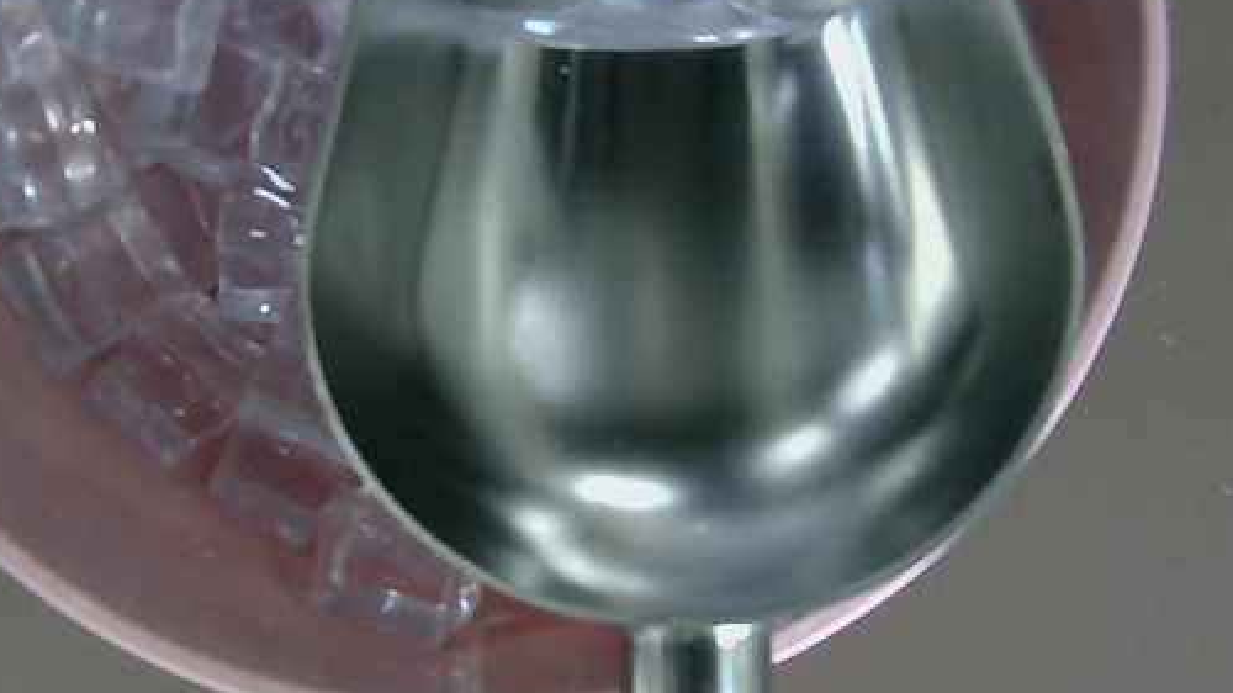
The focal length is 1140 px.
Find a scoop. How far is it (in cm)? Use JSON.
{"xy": [696, 304], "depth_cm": 13.5}
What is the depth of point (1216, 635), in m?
0.247
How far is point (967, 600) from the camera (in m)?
0.248
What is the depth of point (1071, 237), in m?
0.145
